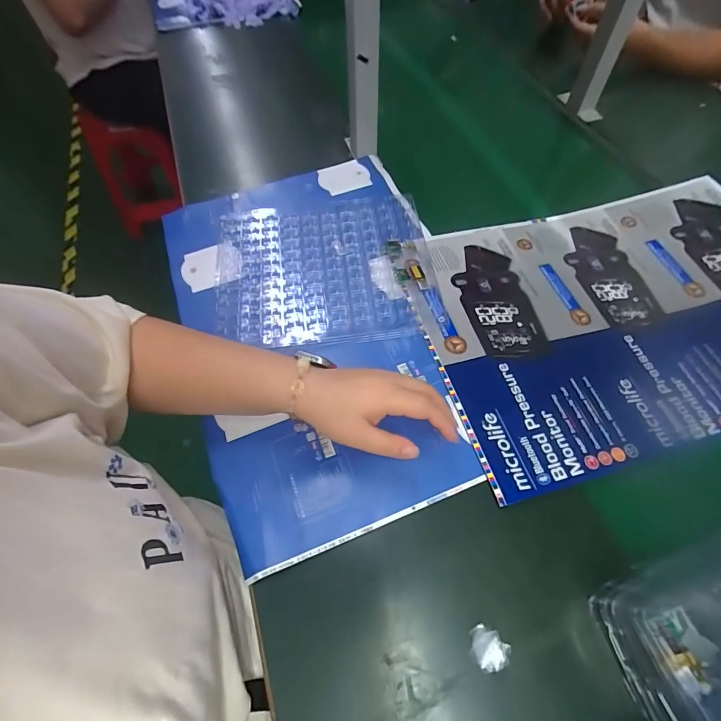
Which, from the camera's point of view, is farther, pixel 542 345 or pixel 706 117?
pixel 706 117

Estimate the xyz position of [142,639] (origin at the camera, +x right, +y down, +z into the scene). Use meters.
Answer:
(-0.119, 0.152, 0.215)

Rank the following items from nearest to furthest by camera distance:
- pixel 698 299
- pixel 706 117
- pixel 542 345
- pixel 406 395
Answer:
pixel 406 395 < pixel 542 345 < pixel 698 299 < pixel 706 117

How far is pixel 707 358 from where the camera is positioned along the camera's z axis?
1.621ft

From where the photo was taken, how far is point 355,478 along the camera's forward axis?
40.4 cm

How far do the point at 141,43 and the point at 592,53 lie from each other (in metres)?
1.255

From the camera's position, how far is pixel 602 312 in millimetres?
527

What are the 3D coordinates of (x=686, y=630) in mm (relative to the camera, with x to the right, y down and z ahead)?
(250, 207, 302)

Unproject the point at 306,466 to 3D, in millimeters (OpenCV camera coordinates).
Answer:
(-56, 111, 412)

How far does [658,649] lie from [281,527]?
0.315 metres

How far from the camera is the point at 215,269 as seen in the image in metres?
0.551

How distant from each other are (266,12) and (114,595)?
136.2 cm

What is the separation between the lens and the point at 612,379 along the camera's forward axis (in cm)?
46.6

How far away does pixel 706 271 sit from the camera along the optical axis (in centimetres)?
56.7

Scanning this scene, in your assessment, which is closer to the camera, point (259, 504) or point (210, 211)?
point (259, 504)

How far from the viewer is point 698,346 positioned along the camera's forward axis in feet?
1.649

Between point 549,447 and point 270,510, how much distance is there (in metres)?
0.296

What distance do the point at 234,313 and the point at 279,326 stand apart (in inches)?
2.65

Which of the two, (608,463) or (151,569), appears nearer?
(151,569)

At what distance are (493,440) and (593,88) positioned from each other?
715 mm

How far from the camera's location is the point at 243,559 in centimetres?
36.9

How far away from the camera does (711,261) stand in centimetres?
57.0

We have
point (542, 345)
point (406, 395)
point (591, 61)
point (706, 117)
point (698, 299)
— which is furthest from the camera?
point (706, 117)
